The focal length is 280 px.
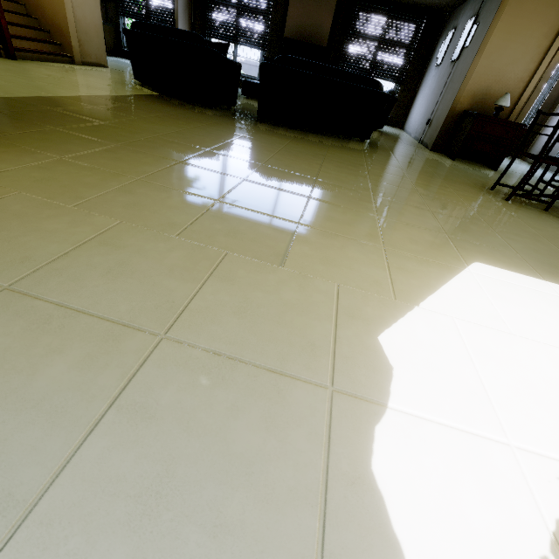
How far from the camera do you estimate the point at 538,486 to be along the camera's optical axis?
26.6 inches

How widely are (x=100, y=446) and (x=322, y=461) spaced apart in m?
0.46

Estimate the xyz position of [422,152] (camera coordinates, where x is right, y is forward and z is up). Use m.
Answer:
(2.76, 5.41, 2.46)

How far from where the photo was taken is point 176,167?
1968 mm

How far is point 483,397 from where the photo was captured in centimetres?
86

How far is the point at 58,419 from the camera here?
585mm

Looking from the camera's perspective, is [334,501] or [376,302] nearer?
[334,501]

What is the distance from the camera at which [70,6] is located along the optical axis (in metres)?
5.11

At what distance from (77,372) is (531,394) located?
4.39ft

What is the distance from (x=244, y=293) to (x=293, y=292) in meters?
0.20

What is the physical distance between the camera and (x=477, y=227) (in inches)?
88.2

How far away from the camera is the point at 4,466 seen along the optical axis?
1.67ft

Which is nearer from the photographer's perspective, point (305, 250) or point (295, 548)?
point (295, 548)

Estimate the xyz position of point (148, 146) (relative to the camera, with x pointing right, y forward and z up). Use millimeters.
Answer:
(-1041, 2229, 1062)

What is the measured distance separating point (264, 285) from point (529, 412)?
94 centimetres

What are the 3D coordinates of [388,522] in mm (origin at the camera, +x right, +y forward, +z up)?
(217, 557, -484)

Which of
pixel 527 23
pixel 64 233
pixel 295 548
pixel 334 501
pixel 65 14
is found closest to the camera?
pixel 295 548

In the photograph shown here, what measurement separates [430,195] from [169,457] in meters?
3.06

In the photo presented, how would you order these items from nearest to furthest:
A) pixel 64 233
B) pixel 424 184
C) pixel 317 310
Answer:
1. pixel 317 310
2. pixel 64 233
3. pixel 424 184

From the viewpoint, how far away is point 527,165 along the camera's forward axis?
771 cm

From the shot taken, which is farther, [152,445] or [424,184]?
[424,184]

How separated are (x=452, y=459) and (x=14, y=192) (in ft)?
6.30

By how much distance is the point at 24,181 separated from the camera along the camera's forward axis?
1371 millimetres
